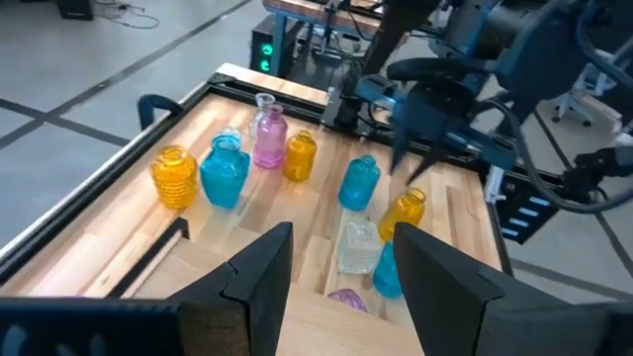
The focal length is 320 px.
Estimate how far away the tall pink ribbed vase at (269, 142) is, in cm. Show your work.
True span ≈ 12.9 cm
Endpoints: (266, 167), (275, 105)
Span in pixels = √((275 − 266)² + (167 − 105)²) = 63 px
Distance = focal length × true span / span in pixels = 320 × 12.9 / 63 = 65.5 cm
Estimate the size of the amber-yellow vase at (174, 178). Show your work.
True span ≈ 11.1 cm
Endpoints: (174, 145), (174, 209)
Span in pixels = 209 − 145 = 64 px
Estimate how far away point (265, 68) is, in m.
2.349
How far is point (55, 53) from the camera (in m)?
2.445
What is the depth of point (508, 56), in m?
0.246
